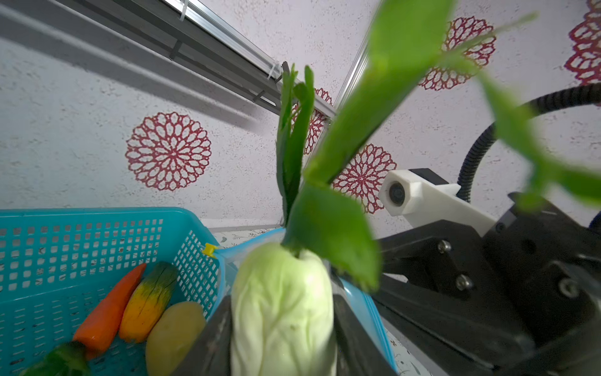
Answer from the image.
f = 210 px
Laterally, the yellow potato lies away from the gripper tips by 13.0 centimetres left.
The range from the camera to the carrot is 26.9 centimetres.
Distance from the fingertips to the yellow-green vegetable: 27.8 centimetres.
